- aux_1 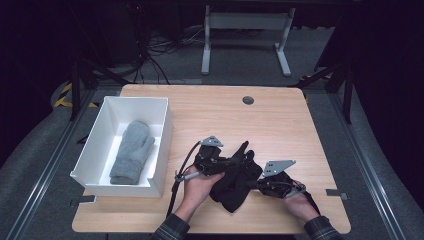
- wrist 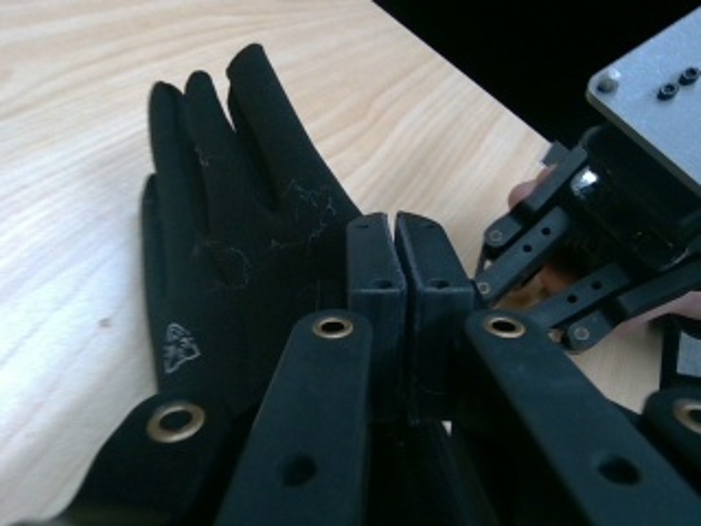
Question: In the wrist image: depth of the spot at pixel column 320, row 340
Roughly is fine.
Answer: About 0.07 metres

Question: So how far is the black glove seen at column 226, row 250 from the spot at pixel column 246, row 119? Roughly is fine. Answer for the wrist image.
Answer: About 0.06 metres

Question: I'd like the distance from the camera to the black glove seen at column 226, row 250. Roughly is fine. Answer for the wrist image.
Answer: About 0.19 metres

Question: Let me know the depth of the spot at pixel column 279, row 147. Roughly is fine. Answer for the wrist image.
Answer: About 0.19 metres

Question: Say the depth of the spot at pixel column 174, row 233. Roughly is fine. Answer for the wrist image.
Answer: About 0.19 metres

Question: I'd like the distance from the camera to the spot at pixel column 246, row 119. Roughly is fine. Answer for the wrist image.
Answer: About 0.20 metres

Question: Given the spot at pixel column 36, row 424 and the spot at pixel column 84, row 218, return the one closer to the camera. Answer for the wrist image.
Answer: The spot at pixel column 36, row 424

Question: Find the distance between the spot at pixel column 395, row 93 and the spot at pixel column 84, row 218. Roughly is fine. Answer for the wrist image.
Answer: About 0.23 metres

